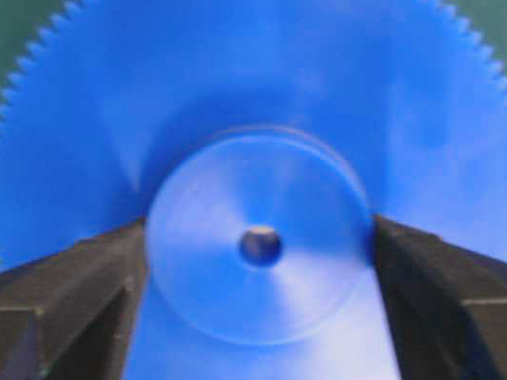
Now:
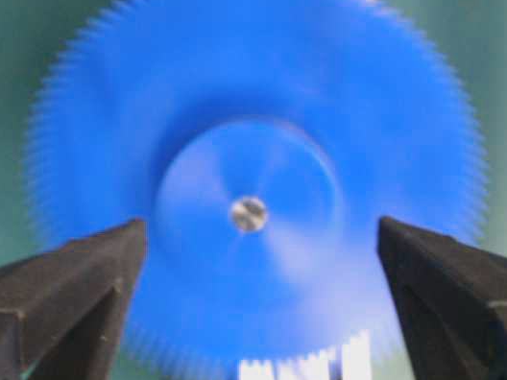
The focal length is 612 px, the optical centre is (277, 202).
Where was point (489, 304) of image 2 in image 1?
on the gripper
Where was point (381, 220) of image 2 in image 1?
moved
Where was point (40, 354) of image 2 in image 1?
on the gripper
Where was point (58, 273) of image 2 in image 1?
on the gripper
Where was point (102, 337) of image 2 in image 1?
on the gripper
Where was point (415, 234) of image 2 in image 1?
on the gripper
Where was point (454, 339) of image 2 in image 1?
on the gripper
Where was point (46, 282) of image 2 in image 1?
on the gripper
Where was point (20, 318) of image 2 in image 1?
on the gripper
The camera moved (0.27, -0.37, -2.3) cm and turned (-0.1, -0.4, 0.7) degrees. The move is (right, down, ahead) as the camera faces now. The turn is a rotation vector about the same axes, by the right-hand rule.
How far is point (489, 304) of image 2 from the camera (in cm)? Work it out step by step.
Same point in image 1: it moves with the camera, so can't triangulate
Depth by eye ≈ 10.1 cm
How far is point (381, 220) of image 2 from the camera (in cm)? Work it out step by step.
Same point in image 1: it moved, so can't triangulate
Depth by eye ≈ 16.0 cm
